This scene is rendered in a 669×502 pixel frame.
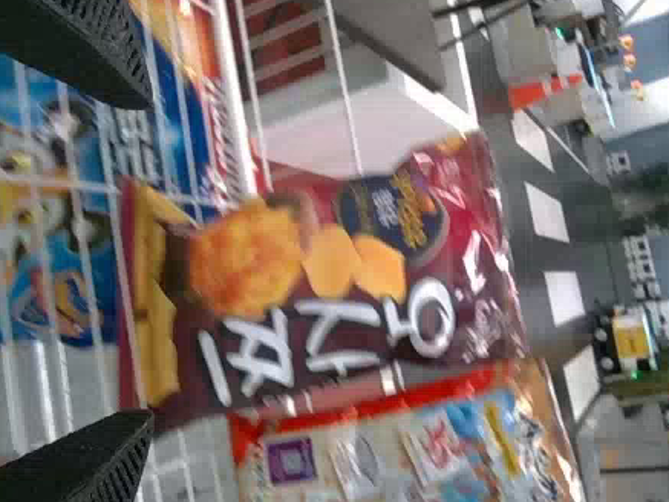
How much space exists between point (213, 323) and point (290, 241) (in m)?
0.062

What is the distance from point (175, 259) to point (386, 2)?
1.205m

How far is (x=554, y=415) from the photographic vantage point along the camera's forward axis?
342mm

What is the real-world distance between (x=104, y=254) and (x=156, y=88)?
0.127m

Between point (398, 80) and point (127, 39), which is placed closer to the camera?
point (127, 39)

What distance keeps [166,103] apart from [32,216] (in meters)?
0.126

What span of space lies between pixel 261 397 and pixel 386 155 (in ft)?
6.463

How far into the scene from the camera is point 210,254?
13.34 inches

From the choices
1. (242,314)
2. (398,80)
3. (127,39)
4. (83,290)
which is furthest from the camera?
(398,80)

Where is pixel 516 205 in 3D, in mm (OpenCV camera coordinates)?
(1597, -398, 5183)

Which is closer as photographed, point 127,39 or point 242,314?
point 127,39

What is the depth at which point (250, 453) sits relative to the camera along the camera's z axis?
38.3 centimetres

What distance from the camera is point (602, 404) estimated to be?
6079mm

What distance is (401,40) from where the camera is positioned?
1.409 meters

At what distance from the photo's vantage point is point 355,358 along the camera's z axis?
1.171ft

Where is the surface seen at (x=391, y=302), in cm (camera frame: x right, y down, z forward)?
(3.3, 3.0, 35.0)

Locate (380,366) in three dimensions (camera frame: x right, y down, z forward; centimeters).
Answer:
(2.8, 7.0, 36.4)

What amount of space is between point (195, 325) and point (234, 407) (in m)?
0.054

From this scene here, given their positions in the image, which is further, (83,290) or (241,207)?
(83,290)

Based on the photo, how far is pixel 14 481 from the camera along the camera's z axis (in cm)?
12.8

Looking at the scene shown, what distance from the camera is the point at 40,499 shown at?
0.122 m

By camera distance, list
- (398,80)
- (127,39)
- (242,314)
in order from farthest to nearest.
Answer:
(398,80) → (242,314) → (127,39)

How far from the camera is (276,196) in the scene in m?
0.359
